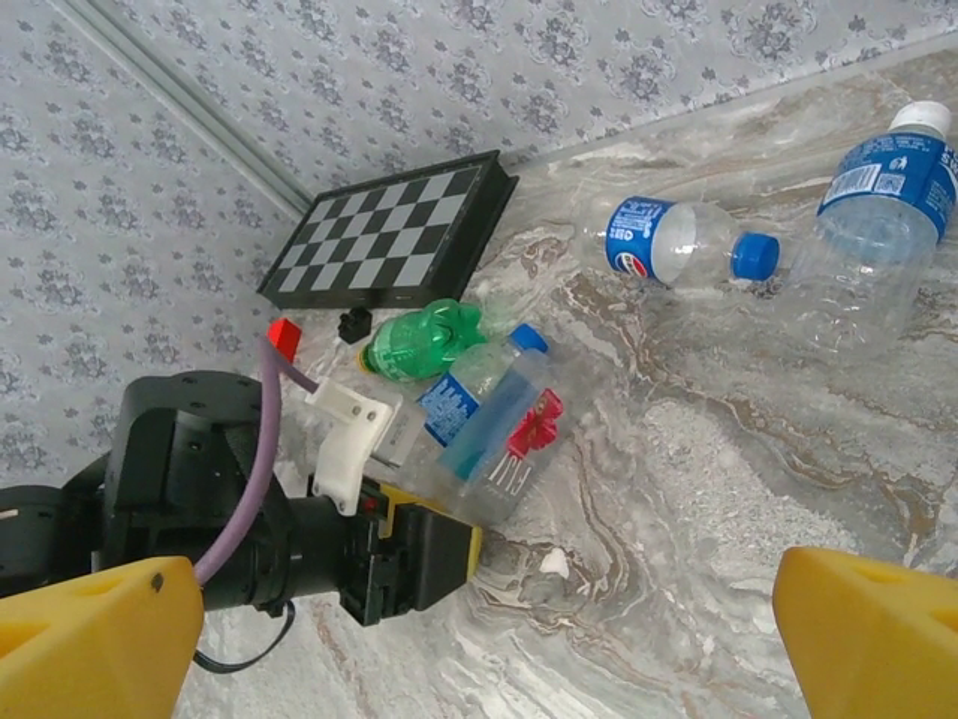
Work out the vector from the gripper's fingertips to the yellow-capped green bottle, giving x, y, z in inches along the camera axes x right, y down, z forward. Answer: [-2.3, -1.9, 15.7]
